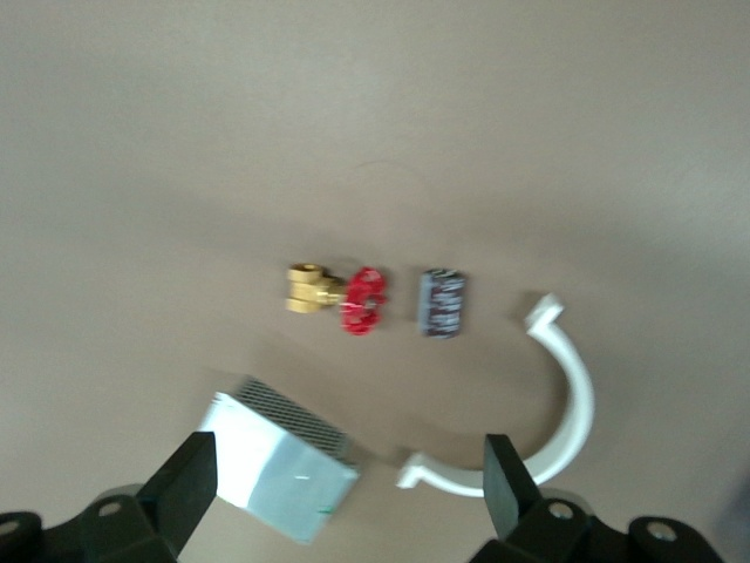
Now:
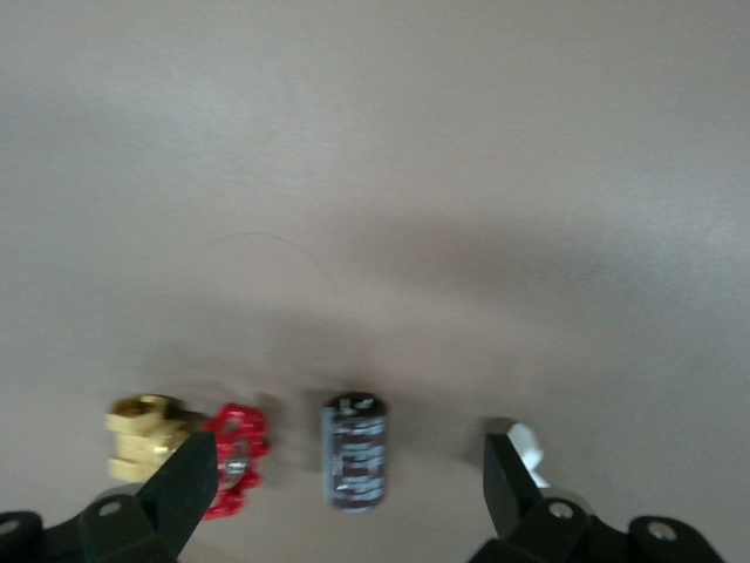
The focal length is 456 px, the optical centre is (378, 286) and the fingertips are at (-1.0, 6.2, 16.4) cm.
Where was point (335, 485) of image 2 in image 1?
[427, 320]
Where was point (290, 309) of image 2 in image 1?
[405, 212]
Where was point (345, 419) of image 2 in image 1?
[436, 279]
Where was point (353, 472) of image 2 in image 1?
[439, 311]
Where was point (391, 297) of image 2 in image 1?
[474, 207]
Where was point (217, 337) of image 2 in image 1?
[356, 228]
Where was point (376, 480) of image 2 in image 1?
[455, 318]
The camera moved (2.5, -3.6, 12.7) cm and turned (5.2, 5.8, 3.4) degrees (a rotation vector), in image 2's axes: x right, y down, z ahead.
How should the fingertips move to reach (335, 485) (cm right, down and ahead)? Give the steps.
In image 1: (427, 320)
Lens distortion: small
With the camera's turn undone = (427, 320) rotated by (-5.2, -5.8, -3.4) degrees = (384, 360)
Shift in y = 360 − 485 = -125 px
Pixels from centre = 360 − 286 = 74 px
Depth = (focal length × move down − pixels from centre × move ahead) ÷ shift = (456 × (-3.6) − 74 × 12.7) ÷ (-125) = (-1641.6 − 939.8) ÷ (-125) = -2581.4 ÷ (-125) = 20.7 cm
Right of the camera = (x − centre x) × depth ÷ focal length = (335 − 378) × 20.7 ÷ 456 = -2.0 cm
Down from the camera = (y − centre y) × depth ÷ focal length = (485 − 286) × 20.7 ÷ 456 = 9.0 cm
Offset = (right, down, depth) − fingertips = (-2.0, 9.0, 20.7) − (-1.0, 6.2, 16.4) = (-1.0, 2.8, 4.3) cm
If I closed now, would that point be between the fingertips? no
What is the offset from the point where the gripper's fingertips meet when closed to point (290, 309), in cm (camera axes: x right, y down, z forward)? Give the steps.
In image 1: (405, 212)
Lens distortion: small
With the camera's turn undone = (405, 212) rotated by (-5.2, -5.8, -3.4) degrees = (356, 254)
Shift in x = 356 − 290 = 66 px
Pixels from centre = 356 − 378 = -22 px
Depth = (focal length × move right − pixels from centre × move ahead) ÷ shift = (456 × 2.5 − (-22) × 12.7) ÷ 66 = (1140 − (-279.4)) ÷ 66 = 1419.4 ÷ 66 = 21.5 cm
Right of the camera = (x − centre x) × depth ÷ focal length = (290 − 378) × 21.5 ÷ 456 = -4.1 cm
Down from the camera = (y − centre y) × depth ÷ focal length = (309 − 286) × 21.5 ÷ 456 = 1.1 cm
Offset = (right, down, depth) − fingertips = (-4.1, 1.1, 21.5) − (-1.0, 6.2, 16.4) = (-3.1, -5.1, 5.1) cm
If I closed now, would that point be between the fingertips? no
